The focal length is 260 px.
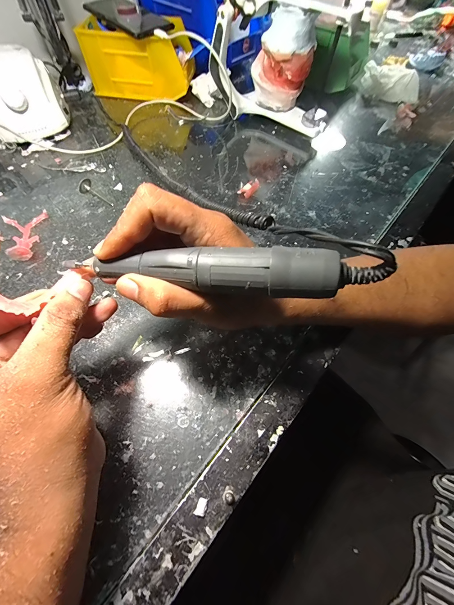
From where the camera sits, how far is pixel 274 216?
341mm

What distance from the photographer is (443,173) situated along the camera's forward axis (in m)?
0.40

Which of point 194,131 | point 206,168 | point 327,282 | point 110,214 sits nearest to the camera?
point 327,282

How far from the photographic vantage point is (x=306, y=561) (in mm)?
307

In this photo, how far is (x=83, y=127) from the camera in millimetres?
421

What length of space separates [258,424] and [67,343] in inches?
6.21

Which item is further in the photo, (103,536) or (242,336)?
(242,336)

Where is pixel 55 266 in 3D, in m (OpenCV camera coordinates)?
(-0.190, -0.040, 0.286)

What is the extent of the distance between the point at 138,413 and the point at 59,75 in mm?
594

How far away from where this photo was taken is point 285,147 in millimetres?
452

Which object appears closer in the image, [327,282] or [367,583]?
[327,282]

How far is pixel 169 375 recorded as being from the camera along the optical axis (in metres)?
0.23

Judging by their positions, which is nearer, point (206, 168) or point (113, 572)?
point (113, 572)

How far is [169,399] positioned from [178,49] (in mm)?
576

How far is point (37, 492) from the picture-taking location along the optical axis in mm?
123

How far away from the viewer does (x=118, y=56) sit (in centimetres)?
42.3

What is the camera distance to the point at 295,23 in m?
0.33

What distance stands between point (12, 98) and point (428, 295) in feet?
1.81

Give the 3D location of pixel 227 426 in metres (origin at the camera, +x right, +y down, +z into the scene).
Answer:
(0.000, 0.103, 0.215)

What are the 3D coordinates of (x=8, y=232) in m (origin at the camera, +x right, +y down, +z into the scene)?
(-0.259, -0.082, 0.307)

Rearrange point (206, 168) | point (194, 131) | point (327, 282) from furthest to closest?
point (194, 131), point (206, 168), point (327, 282)

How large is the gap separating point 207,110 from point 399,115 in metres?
0.35

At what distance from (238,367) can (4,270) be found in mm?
273
